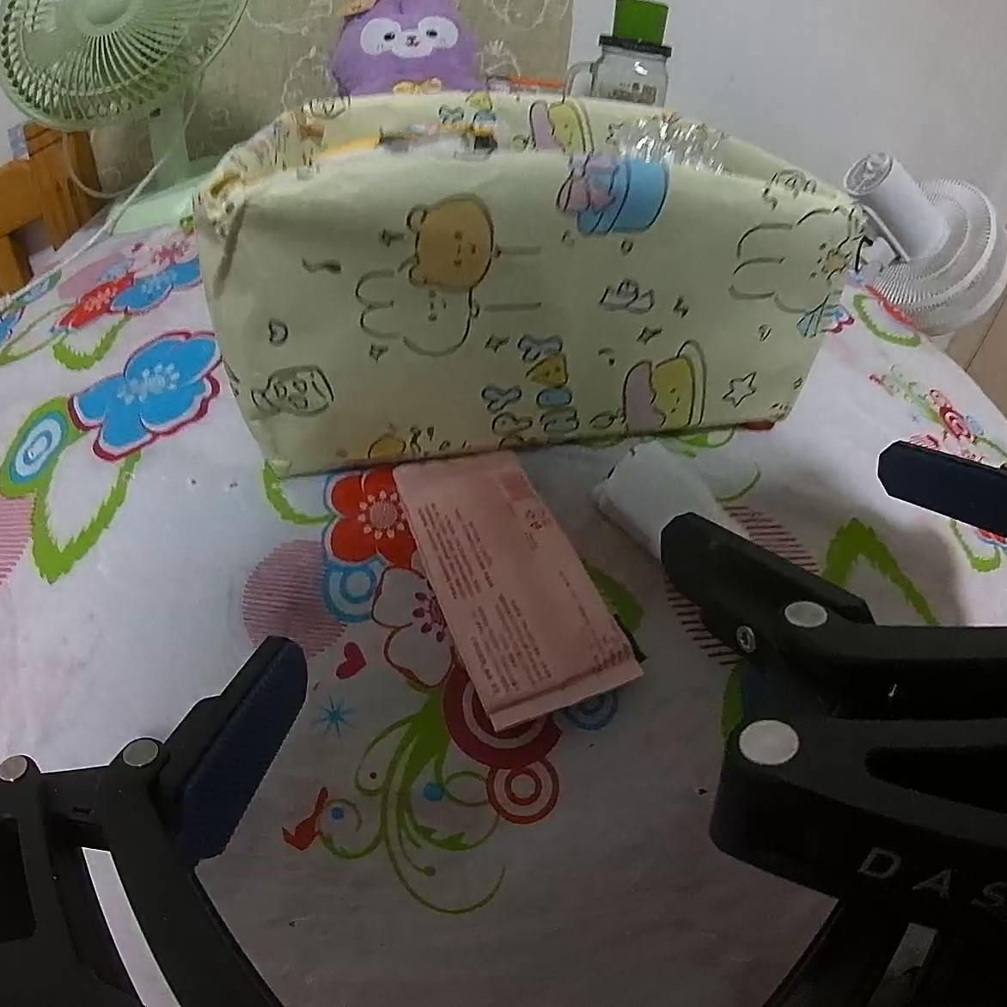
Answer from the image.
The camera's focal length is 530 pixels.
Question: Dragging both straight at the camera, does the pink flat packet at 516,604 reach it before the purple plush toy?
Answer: Yes

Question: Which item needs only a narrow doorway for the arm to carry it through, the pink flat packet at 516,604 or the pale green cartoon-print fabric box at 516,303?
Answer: The pink flat packet

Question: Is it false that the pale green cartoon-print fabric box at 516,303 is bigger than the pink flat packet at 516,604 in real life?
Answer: No

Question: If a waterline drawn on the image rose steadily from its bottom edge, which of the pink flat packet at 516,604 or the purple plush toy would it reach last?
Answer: The purple plush toy

